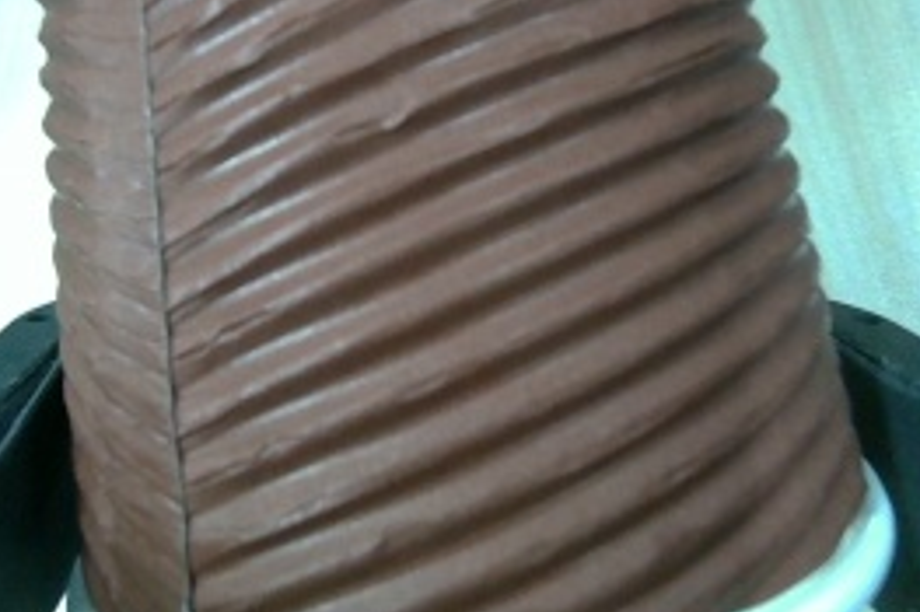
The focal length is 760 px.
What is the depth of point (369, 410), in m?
0.052
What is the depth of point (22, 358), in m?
0.077
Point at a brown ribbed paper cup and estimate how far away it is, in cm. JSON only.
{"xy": [466, 449], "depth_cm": 5.2}
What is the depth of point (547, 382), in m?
0.053
